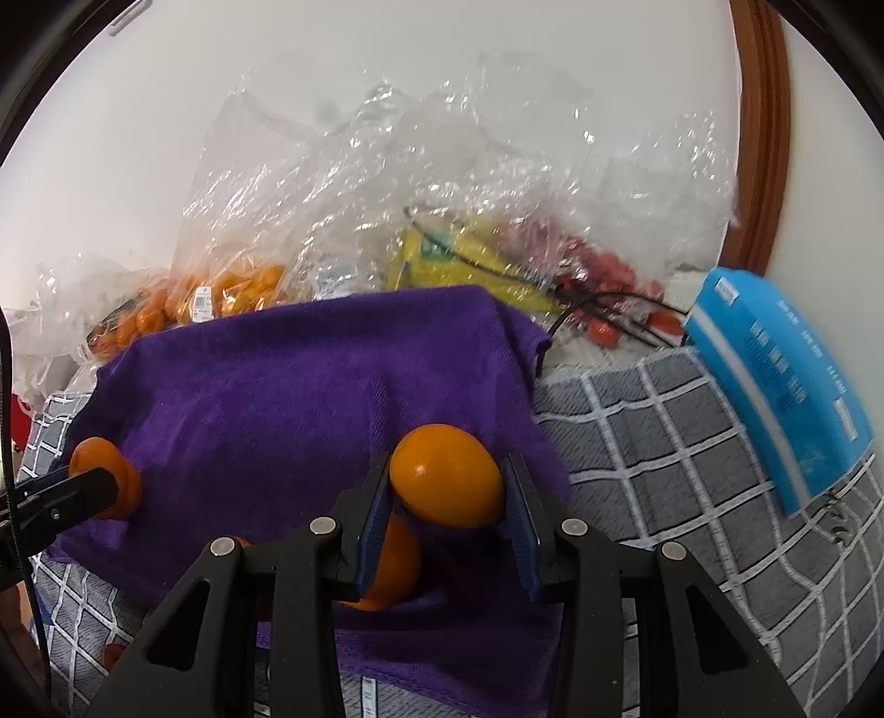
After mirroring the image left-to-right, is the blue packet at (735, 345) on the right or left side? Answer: left
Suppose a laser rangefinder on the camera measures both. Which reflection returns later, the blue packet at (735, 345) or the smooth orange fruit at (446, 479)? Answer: the blue packet
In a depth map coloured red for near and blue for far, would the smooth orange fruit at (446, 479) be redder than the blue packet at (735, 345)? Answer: yes
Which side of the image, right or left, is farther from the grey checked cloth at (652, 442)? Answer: left
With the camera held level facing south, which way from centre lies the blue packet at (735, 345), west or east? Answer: west
